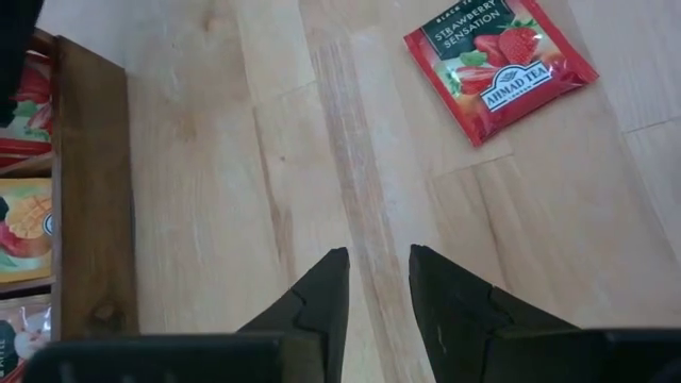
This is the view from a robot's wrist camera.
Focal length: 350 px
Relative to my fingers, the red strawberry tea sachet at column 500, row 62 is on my right.
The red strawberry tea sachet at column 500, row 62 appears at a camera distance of 17.5 cm.
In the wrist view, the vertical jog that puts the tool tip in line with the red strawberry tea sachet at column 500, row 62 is 5.9 cm up.
